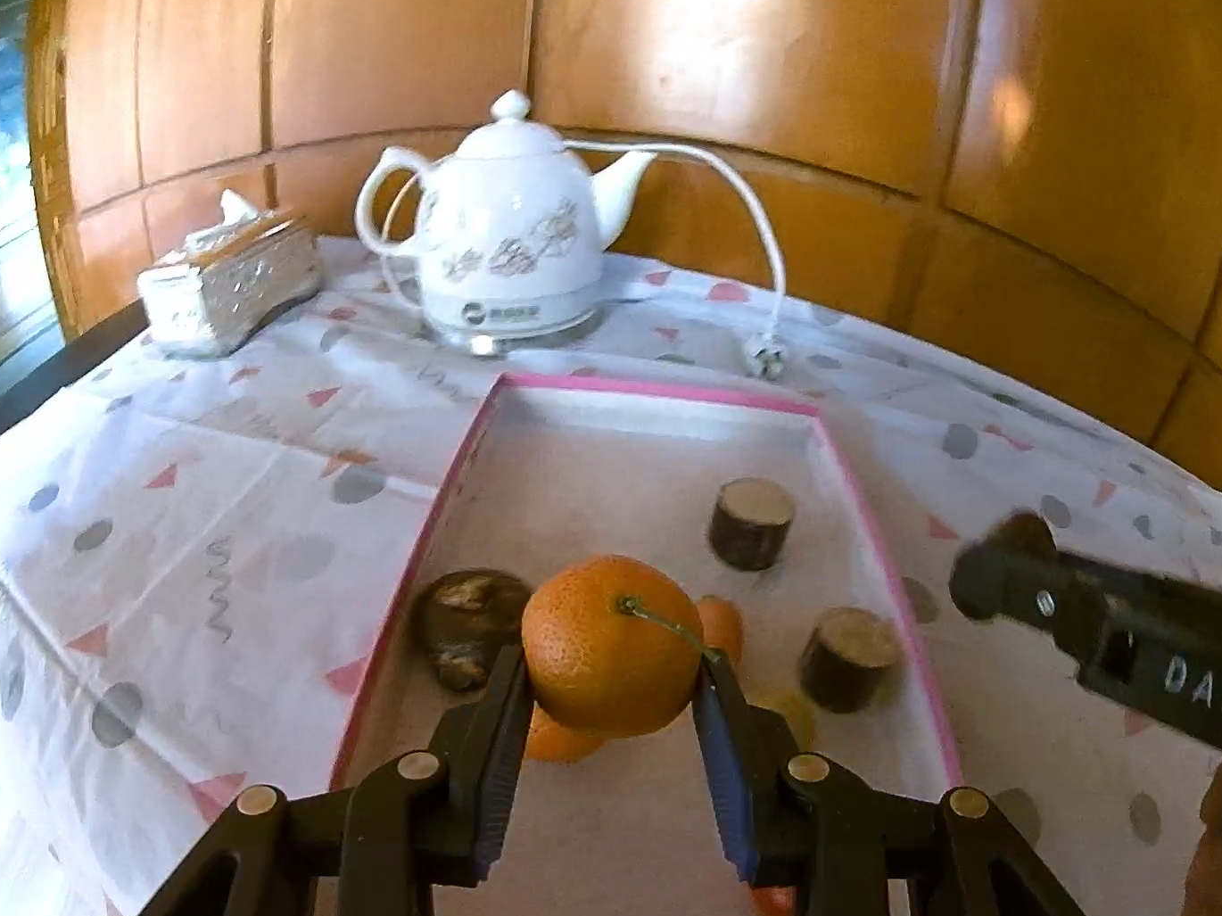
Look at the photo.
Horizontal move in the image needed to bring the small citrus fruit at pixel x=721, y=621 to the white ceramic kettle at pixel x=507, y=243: left.
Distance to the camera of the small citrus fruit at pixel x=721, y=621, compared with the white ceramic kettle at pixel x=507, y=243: closer.
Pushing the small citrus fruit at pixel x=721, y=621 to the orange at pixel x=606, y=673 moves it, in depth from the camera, closer
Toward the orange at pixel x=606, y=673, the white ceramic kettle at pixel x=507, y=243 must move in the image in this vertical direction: down.
